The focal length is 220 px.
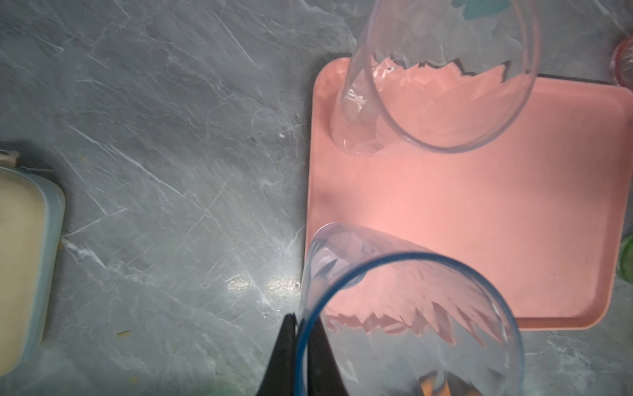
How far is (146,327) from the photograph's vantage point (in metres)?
0.238

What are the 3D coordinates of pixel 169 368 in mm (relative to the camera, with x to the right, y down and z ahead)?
(-151, 175, 244)

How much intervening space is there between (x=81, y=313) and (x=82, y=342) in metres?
0.029

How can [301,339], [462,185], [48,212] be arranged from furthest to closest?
[462,185]
[48,212]
[301,339]

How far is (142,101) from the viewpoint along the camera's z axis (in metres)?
0.220

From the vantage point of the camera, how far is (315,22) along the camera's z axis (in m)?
0.228

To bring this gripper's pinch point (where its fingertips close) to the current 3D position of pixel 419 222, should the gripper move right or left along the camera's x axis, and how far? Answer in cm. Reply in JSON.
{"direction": "right", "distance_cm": 12.8}

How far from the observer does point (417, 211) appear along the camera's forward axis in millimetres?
250

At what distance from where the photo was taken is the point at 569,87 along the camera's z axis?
9.98 inches

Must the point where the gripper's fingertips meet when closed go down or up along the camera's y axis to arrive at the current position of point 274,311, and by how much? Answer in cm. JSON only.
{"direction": "down", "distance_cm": 6.7}

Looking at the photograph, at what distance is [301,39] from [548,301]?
410mm

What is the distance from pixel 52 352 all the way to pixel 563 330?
0.591m

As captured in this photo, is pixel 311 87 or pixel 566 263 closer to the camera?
pixel 311 87

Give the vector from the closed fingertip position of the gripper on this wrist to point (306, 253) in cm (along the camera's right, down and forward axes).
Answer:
(0.0, 0.6, 14.8)

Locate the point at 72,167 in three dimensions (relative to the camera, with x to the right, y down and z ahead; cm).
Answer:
(-23.1, -2.9, 21.9)

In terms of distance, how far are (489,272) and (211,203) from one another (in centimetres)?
32.8

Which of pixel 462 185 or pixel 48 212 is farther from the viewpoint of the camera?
pixel 462 185

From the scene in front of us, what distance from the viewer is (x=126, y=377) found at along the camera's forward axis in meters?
0.241

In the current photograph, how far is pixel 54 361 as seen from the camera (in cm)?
23.3

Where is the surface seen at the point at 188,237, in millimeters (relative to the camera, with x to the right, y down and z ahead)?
(-124, 38, 234)

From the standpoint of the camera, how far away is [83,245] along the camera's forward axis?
226mm

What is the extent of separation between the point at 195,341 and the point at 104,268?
11.9 cm

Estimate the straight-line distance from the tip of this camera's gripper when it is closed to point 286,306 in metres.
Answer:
0.168

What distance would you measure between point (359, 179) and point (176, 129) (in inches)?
7.68

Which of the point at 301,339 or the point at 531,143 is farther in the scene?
the point at 531,143

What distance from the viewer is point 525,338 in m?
0.277

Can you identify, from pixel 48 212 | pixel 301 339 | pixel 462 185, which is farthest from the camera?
pixel 462 185
